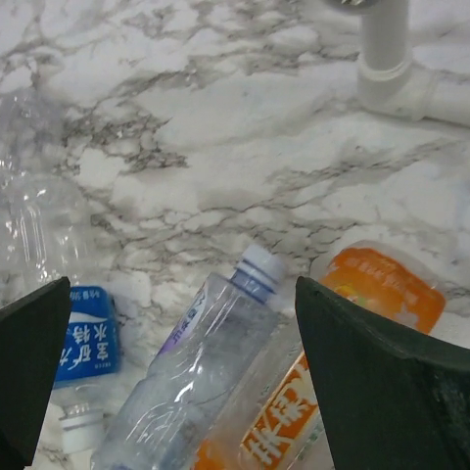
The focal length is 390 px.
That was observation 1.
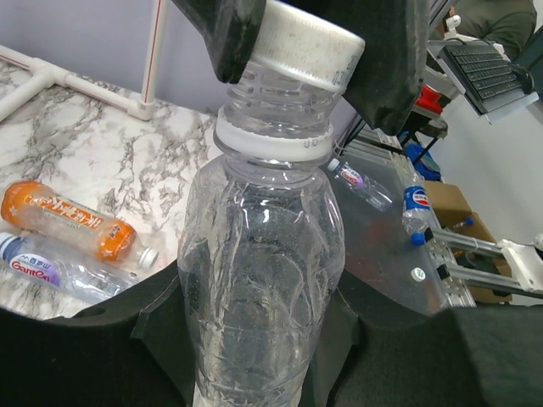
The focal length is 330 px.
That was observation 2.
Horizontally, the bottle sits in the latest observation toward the left.
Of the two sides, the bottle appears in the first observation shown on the left.
